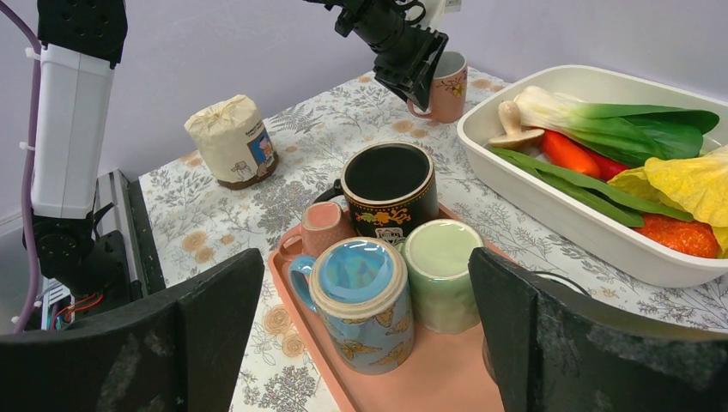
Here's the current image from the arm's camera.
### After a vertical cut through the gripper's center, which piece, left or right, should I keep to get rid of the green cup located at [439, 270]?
Left.

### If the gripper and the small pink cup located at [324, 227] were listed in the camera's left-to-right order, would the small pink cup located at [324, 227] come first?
Yes.

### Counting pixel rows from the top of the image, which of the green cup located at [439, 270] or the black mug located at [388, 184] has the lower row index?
The black mug.

